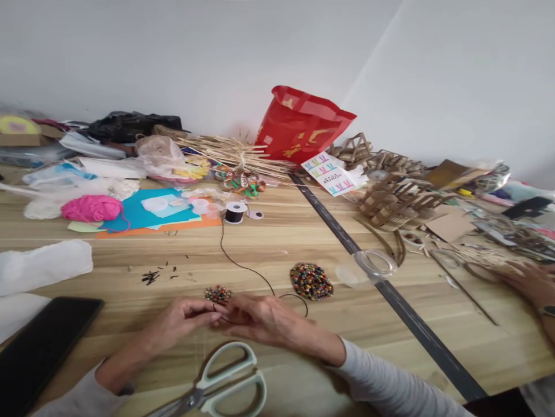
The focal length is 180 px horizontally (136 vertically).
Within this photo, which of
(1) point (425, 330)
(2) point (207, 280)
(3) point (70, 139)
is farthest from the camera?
(3) point (70, 139)

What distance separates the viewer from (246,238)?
0.484 m

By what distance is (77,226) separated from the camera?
0.356 metres

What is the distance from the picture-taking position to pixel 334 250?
54.1 centimetres

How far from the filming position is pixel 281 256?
1.531ft

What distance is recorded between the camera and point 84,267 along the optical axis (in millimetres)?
294

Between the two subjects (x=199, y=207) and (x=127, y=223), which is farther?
(x=199, y=207)

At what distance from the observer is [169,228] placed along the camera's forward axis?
0.438 meters

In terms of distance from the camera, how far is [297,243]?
52.6 centimetres

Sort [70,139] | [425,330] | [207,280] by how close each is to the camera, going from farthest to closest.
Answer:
[70,139] → [425,330] → [207,280]

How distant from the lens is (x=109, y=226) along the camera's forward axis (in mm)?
388

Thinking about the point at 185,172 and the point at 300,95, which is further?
the point at 300,95

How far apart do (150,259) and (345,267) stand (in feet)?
1.560

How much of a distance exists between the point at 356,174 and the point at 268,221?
68.0cm

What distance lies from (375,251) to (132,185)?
0.715 meters

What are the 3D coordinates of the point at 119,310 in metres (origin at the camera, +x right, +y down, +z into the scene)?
(-0.263, 0.226, 0.259)

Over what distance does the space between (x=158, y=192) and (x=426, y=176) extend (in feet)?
5.670

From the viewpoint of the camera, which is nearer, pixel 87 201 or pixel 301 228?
pixel 87 201

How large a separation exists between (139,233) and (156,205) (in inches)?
4.88

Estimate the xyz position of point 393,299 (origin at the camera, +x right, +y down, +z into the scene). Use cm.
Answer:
(26.8, 28.2, 45.7)

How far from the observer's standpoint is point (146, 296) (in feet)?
0.956

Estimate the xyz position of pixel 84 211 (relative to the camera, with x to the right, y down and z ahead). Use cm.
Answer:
(-45.0, 1.0, 35.7)

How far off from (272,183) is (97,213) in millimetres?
614
